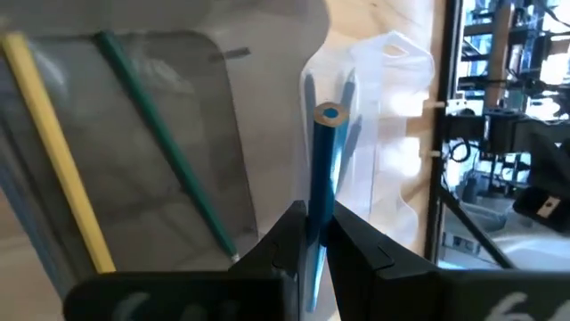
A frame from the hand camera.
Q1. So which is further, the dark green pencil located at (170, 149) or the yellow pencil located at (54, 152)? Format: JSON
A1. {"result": "dark green pencil"}

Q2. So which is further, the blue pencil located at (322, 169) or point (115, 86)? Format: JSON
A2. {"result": "point (115, 86)"}

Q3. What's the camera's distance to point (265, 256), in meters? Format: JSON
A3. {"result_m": 0.064}

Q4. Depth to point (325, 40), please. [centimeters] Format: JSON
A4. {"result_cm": 28.5}

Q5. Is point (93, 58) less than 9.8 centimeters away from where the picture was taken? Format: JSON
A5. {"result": false}

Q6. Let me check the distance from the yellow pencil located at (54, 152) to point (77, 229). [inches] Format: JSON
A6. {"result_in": 1.6}

